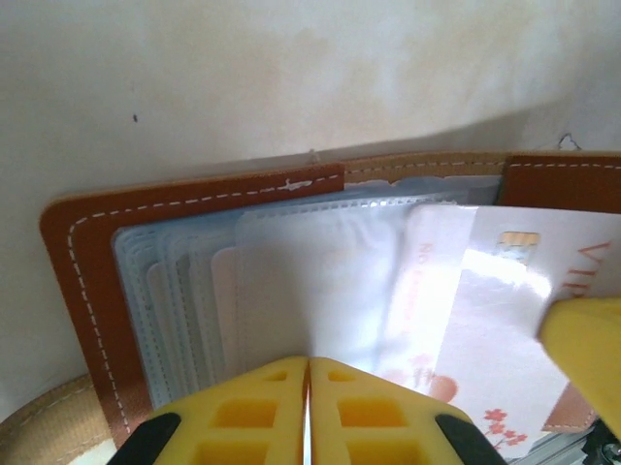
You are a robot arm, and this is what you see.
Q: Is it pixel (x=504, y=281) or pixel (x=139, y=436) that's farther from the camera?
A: pixel (x=504, y=281)
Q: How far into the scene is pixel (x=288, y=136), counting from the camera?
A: 3.0 inches
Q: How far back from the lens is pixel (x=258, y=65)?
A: 2.7 inches
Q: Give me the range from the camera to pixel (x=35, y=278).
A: 2.7 inches
